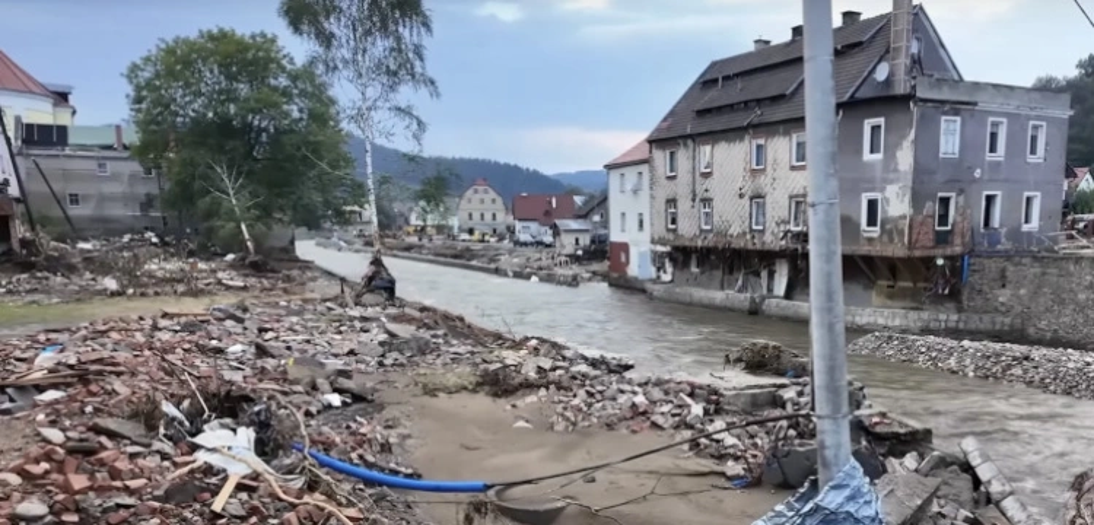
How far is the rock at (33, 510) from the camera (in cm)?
368.4
